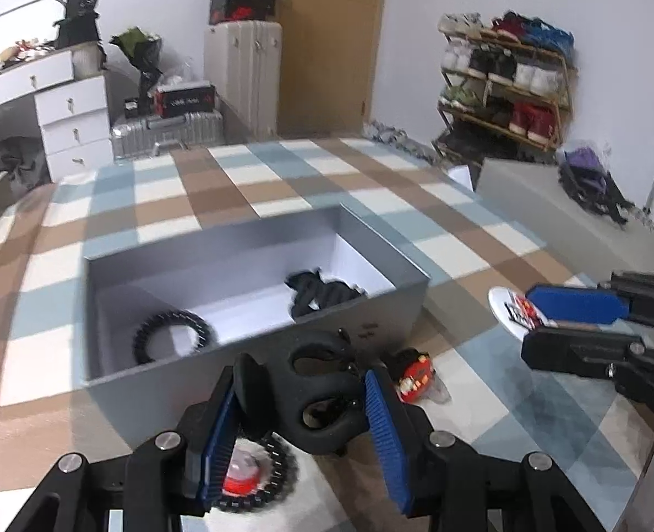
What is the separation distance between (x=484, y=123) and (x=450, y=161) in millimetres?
331

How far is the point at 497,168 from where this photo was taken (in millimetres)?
492

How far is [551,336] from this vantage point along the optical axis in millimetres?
106

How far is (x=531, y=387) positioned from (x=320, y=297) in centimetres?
17.1

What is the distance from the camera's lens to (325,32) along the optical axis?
73.08 inches

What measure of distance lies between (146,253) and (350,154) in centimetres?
45.8

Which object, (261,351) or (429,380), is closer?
(261,351)

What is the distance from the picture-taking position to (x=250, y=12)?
1.301 m

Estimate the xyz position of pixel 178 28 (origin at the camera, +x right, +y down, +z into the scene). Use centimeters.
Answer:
(-78.3, -133.3, 140.1)

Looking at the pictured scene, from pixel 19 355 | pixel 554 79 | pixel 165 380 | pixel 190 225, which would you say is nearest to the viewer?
pixel 165 380

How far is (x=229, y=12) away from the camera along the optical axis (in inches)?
48.90

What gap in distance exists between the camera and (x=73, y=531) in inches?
1.40

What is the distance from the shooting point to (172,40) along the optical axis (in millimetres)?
1427

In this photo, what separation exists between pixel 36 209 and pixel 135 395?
0.394m

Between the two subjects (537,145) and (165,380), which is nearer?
(165,380)

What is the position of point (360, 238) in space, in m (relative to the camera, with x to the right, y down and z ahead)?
(0.024, -0.019, 0.237)

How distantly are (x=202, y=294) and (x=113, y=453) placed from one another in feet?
0.410

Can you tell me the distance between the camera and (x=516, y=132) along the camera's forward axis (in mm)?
1249

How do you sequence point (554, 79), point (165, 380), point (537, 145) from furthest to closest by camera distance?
point (537, 145), point (554, 79), point (165, 380)

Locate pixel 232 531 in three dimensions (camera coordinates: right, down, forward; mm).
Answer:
(-42, 122, 117)

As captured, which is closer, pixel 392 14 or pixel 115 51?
pixel 115 51

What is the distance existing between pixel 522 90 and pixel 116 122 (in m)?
1.718

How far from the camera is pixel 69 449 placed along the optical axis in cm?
12.7
